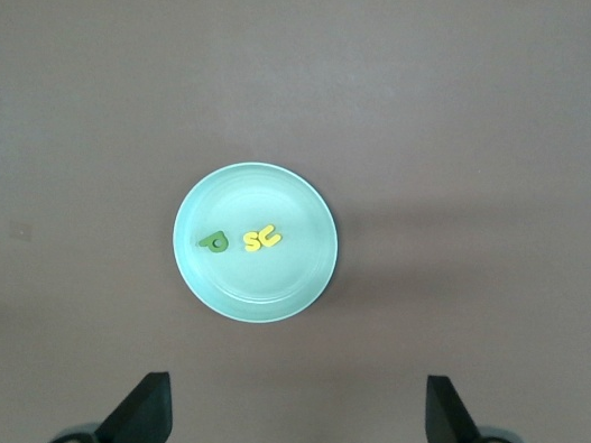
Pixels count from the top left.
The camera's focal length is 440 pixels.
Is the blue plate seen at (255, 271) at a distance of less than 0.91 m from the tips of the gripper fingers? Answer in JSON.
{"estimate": true}

